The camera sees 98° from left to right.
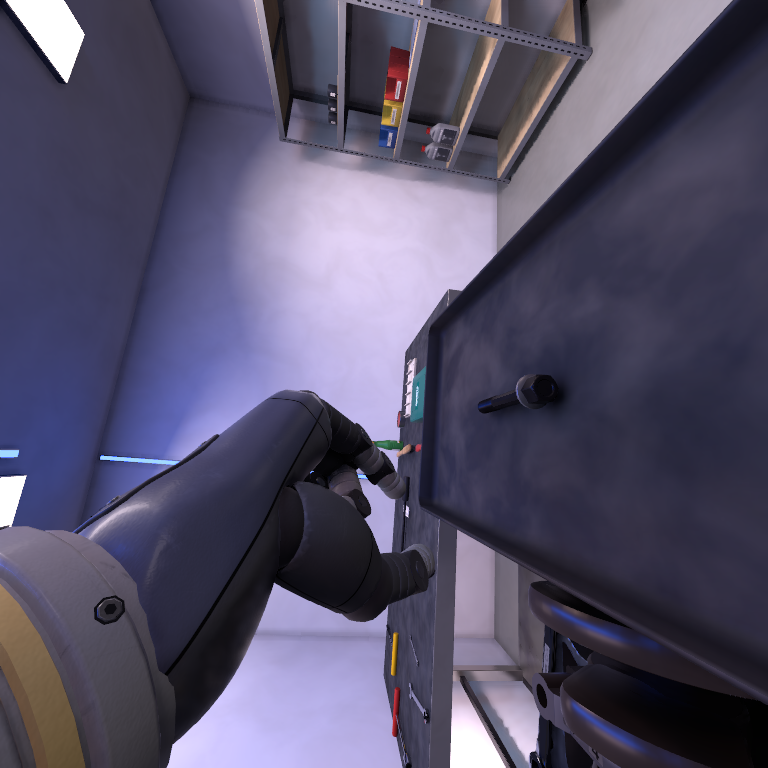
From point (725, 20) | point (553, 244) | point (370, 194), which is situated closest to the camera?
point (725, 20)

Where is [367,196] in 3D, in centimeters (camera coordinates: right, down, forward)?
(-13.4, -152.5, 267.8)

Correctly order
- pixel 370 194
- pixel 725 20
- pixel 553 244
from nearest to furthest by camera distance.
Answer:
1. pixel 725 20
2. pixel 553 244
3. pixel 370 194

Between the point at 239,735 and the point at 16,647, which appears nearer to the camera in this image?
the point at 16,647

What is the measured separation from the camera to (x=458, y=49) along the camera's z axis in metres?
2.20

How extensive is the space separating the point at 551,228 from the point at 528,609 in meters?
2.02

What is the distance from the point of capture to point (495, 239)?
9.075 ft

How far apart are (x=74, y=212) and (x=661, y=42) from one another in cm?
280.0

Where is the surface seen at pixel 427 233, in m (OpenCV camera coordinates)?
(0.355, -1.228, 2.686)

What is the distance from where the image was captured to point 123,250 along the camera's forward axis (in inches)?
81.70

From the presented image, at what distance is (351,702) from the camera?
1492mm

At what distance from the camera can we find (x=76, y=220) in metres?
1.71

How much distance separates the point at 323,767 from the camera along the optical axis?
1.18 metres

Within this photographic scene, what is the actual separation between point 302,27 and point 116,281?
6.670 ft

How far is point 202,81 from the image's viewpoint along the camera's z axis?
8.258 ft

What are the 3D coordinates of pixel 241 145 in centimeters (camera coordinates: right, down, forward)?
(-113.0, -189.2, 261.2)

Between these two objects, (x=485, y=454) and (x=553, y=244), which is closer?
(x=553, y=244)

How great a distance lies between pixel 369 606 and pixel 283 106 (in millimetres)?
3183

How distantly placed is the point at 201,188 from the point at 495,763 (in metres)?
3.65

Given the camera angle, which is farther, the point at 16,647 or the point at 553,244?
the point at 553,244

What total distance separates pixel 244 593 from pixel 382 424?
2.27 m

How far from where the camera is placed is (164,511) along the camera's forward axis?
2.68 inches

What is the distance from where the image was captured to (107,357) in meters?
2.04
